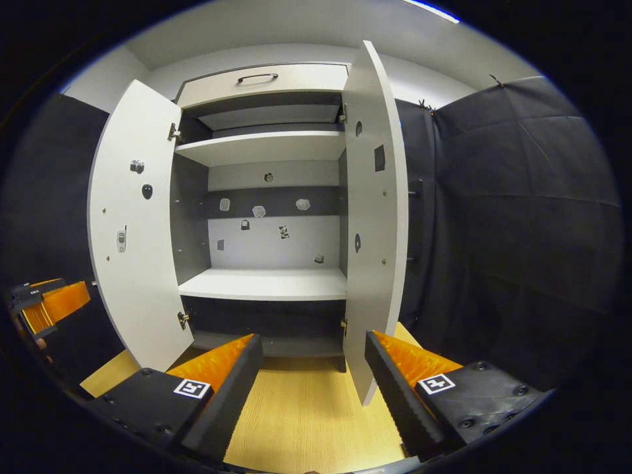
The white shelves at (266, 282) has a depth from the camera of 60.4 centimeters.
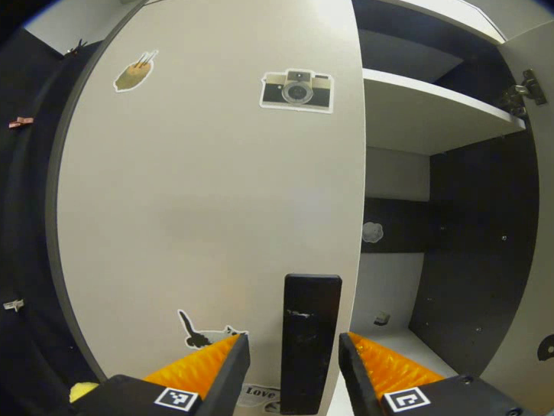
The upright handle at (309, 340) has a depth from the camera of 11.3 centimeters.
